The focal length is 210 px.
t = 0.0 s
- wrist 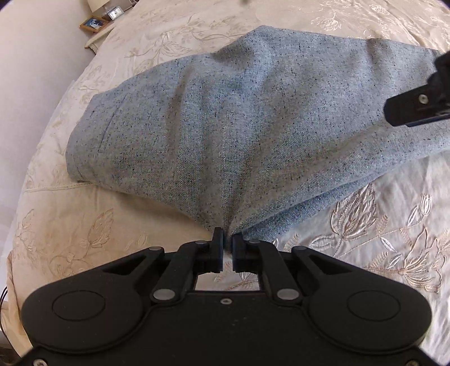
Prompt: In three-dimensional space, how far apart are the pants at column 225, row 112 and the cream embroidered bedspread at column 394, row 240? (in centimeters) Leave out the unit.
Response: 20.4

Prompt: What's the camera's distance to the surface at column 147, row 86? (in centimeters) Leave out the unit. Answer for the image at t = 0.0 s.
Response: 24.2

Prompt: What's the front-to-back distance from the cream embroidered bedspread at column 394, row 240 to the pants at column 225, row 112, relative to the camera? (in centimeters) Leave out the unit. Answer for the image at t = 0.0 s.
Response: 6.9

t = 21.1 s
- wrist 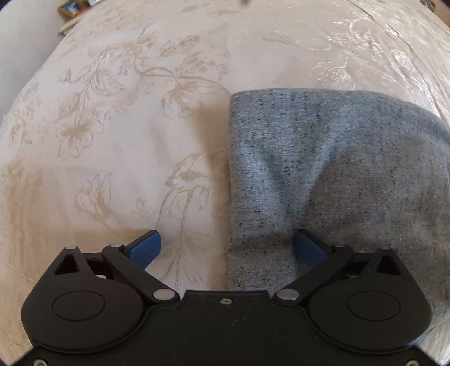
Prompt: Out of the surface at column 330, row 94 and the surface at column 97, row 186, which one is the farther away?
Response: surface at column 97, row 186

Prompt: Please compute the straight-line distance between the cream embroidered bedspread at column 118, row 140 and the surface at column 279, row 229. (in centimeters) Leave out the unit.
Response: 16.0

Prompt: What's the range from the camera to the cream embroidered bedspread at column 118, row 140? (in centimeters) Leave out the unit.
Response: 17.5

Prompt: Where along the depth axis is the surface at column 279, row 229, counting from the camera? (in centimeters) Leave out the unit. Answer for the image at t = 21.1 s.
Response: 12.9

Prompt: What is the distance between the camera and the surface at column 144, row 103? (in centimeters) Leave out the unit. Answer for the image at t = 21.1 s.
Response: 18.9

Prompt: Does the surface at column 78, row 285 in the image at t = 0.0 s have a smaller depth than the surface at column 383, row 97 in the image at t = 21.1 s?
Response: Yes

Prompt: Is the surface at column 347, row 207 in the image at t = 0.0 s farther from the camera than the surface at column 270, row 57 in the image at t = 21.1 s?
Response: No

